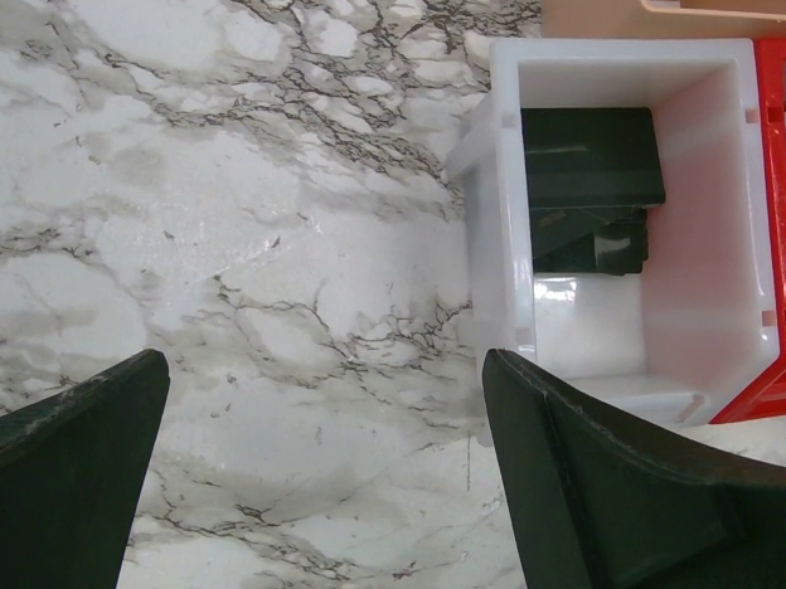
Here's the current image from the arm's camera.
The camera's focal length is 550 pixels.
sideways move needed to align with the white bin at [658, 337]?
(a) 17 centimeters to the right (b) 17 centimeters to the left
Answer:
a
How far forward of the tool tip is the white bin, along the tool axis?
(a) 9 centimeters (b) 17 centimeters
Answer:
a
